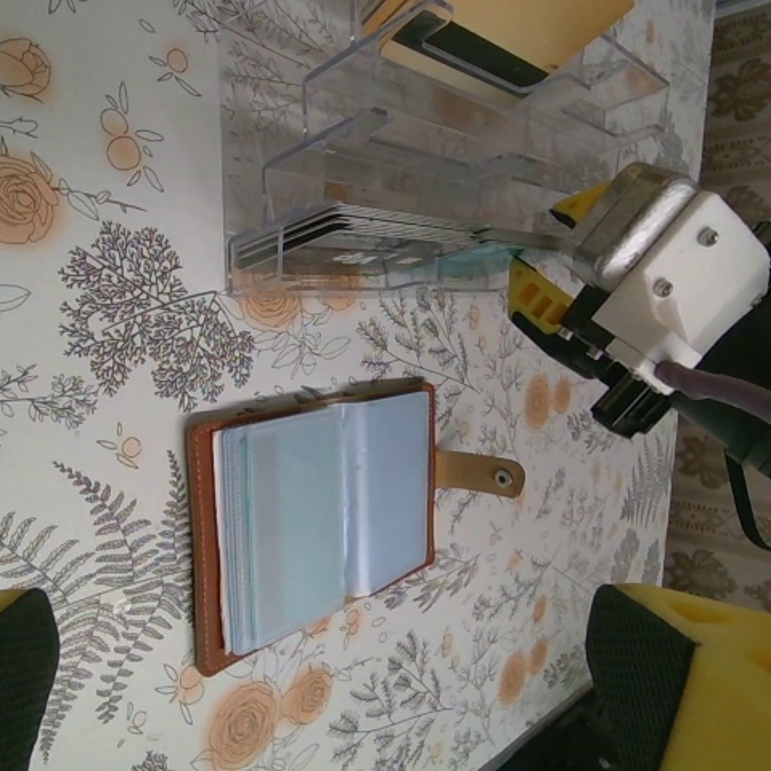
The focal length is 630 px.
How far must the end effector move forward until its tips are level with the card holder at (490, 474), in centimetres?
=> 21.9 cm.
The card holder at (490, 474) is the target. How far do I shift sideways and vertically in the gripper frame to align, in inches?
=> Right: 3.8 in, then down: 4.8 in.
